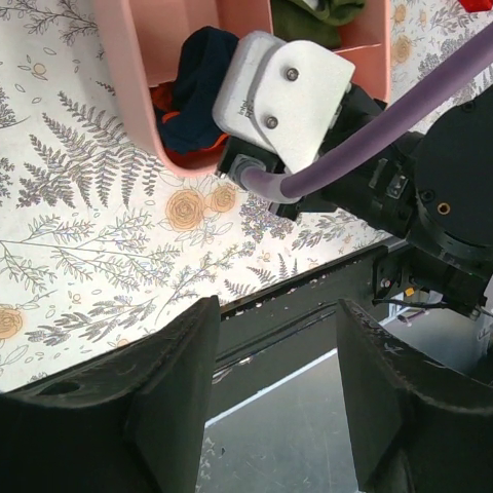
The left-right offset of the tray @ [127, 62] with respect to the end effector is 10 centimeters to the left.
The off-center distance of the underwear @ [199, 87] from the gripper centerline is 5 centimeters to the left.
